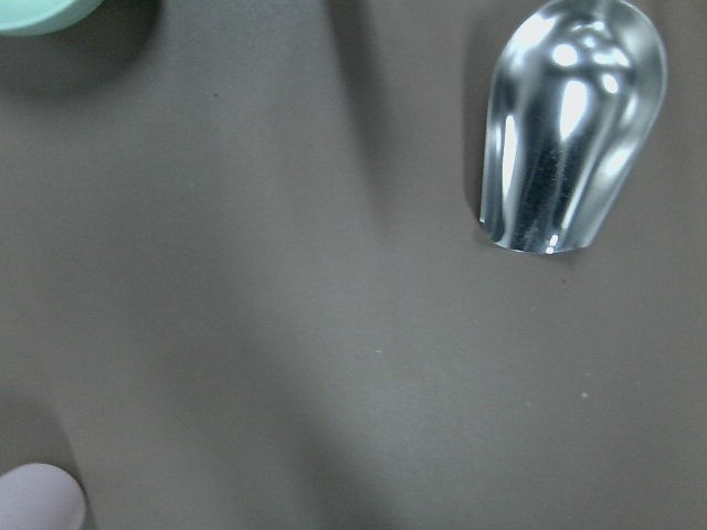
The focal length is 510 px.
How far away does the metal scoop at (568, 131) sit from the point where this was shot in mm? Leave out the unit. 300
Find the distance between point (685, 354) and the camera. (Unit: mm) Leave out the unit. 347
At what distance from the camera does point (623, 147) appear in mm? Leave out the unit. 308
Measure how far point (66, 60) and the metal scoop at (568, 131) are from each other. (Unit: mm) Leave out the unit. 304
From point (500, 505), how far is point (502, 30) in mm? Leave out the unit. 314
